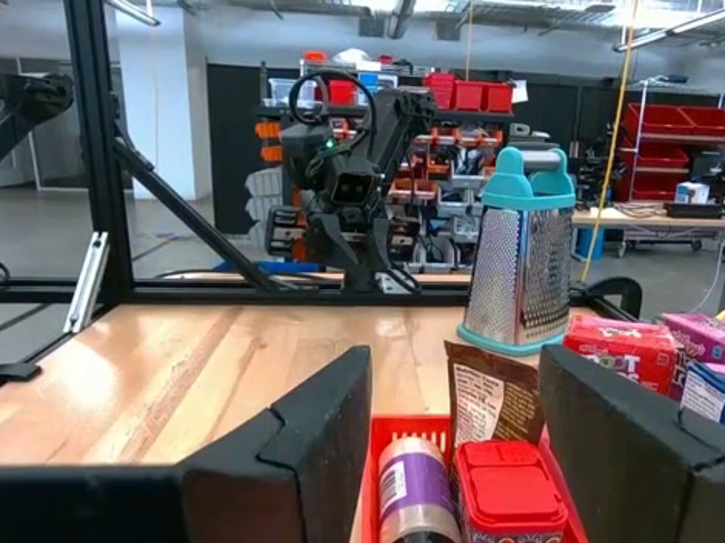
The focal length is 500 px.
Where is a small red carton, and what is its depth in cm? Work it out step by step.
Location: (511, 502)
Opposite edges: (459, 496), (559, 496)
Size in pixels = 559 - 459 = 100 px
Actual size ≈ 4.9 cm
Distance = focal length × actual size / size in pixels = 500 × 4.9 / 100 = 24.5 cm
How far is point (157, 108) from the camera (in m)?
5.134
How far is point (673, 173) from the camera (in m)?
4.874
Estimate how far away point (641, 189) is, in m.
4.907
